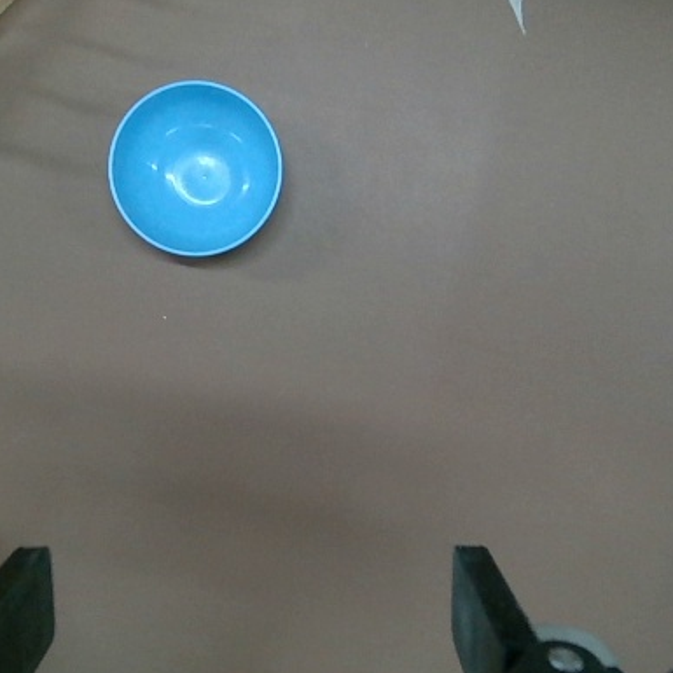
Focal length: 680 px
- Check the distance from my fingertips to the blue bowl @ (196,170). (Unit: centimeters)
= 43.7
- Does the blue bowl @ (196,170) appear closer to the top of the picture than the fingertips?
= yes
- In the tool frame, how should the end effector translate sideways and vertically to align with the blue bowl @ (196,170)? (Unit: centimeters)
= left by 7.4, then up by 13.8
